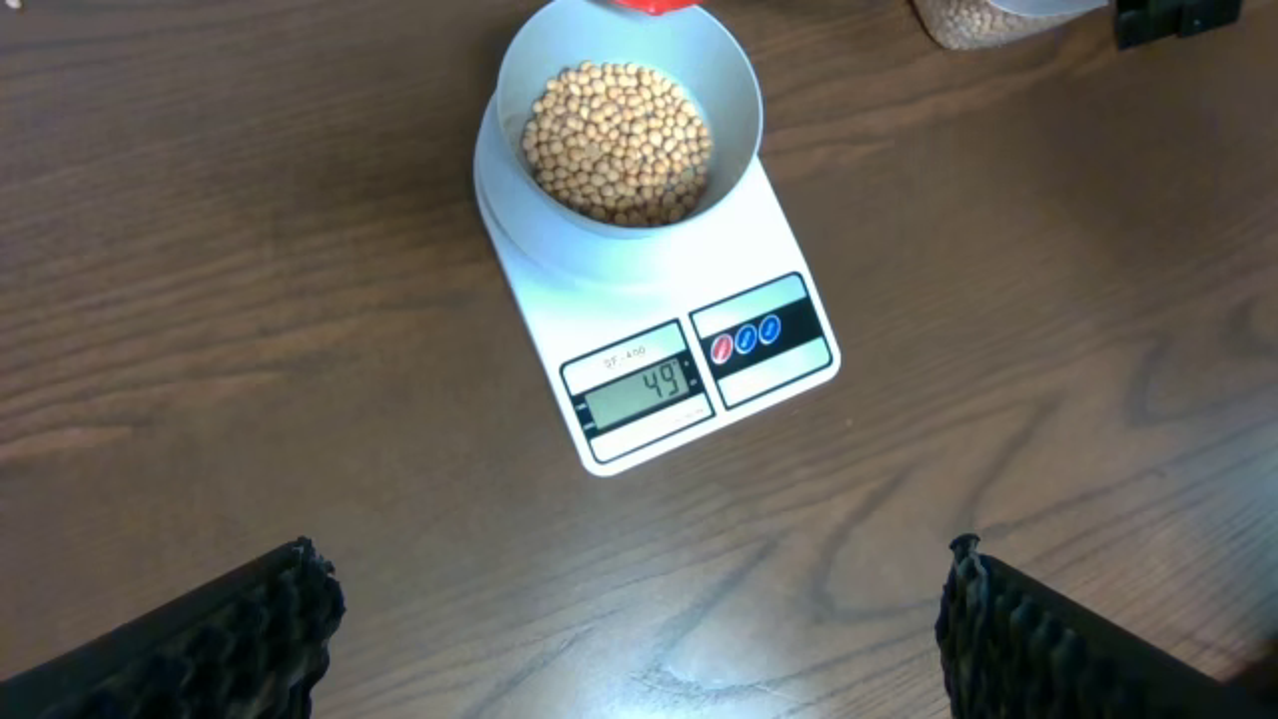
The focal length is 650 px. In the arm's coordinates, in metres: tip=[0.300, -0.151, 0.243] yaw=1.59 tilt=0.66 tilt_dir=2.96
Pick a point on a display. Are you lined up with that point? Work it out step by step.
Display: at (653, 386)
Where the gripper would land if it went straight down: (571, 514)
Offset right in the image ≈ 0.040 m
Offset up in the image ≈ 0.065 m
Image right, in the arm's axes = (cos(yaw), sin(yaw)) = (cos(1.59), sin(1.59)) = (-0.019, 1.000)
Image up, in the arm's axes = (-sin(yaw), cos(yaw)) = (-1.000, -0.019)
Move = offset right × image right + offset up × image up = 0.040 × (-0.019, 1.000) + 0.065 × (-1.000, -0.019) = (-0.066, 0.039) m
Target = tip + move = (0.300, -0.151) + (-0.066, 0.039) = (0.234, -0.112) m
Distance to move = √((-0.066)² + 0.039²) = 0.077 m
Lined up (within 0.02 m)? 0.077 ≥ 0.02, so no
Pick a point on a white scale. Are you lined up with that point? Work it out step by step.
White scale: at (675, 320)
Where the gripper would land if it went straight down: (571, 514)
Offset right in the image ≈ 0.050 m
Offset up in the image ≈ 0.100 m
Image right, in the arm's axes = (cos(yaw), sin(yaw)) = (cos(1.59), sin(1.59)) = (-0.019, 1.000)
Image up, in the arm's axes = (-sin(yaw), cos(yaw)) = (-1.000, -0.019)
Move = offset right × image right + offset up × image up = 0.050 × (-0.019, 1.000) + 0.100 × (-1.000, -0.019) = (-0.101, 0.048) m
Target = tip + move = (0.300, -0.151) + (-0.101, 0.048) = (0.199, -0.103) m
Distance to move = √((-0.101)² + 0.048²) = 0.112 m
Lined up (within 0.02 m)? 0.112 ≥ 0.02, so no
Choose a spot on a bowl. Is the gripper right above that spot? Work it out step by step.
Bowl: at (675, 42)
Where the gripper would land if it went straight down: (571, 514)
Offset right in the image ≈ 0.041 m
Offset up in the image ≈ 0.227 m
Image right, in the arm's axes = (cos(yaw), sin(yaw)) = (cos(1.59), sin(1.59)) = (-0.019, 1.000)
Image up, in the arm's axes = (-sin(yaw), cos(yaw)) = (-1.000, -0.019)
Move = offset right × image right + offset up × image up = 0.041 × (-0.019, 1.000) + 0.227 × (-1.000, -0.019) = (-0.228, 0.037) m
Target = tip + move = (0.300, -0.151) + (-0.228, 0.037) = (0.072, -0.114) m
Distance to move = √((-0.228)² + 0.037²) = 0.231 m
Lined up (within 0.02 m)? 0.231 ≥ 0.02, so no
